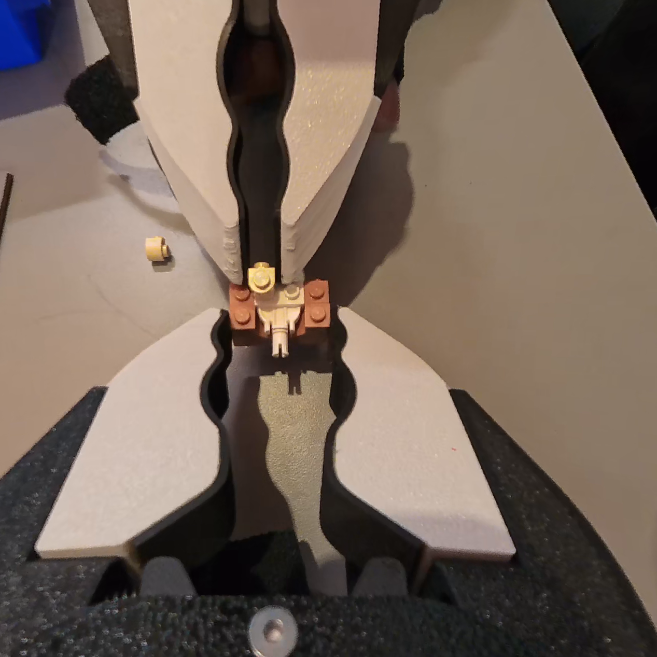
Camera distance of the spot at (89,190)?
180 millimeters.

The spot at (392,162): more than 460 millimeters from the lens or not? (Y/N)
N.

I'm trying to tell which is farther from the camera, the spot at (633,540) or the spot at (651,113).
The spot at (651,113) lies farther out.

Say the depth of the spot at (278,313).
Estimated at 131 millimeters.

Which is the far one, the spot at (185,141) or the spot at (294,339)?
The spot at (294,339) is the more distant one.

